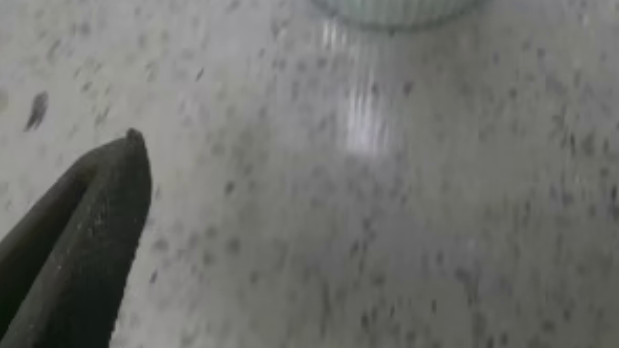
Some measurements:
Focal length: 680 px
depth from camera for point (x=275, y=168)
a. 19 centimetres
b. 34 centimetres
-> a
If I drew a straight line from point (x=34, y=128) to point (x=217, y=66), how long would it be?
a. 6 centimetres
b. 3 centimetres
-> a
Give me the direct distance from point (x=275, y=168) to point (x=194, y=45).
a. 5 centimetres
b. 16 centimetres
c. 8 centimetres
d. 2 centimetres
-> a
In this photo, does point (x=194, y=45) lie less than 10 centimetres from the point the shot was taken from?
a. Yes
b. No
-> b
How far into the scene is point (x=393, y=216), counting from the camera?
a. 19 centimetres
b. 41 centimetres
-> a
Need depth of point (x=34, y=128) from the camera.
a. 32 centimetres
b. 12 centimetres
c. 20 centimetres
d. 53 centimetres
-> c
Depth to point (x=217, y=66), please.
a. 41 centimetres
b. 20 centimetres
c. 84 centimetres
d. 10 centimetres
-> b
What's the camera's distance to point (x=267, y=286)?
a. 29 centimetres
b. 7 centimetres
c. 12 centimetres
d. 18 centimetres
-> d
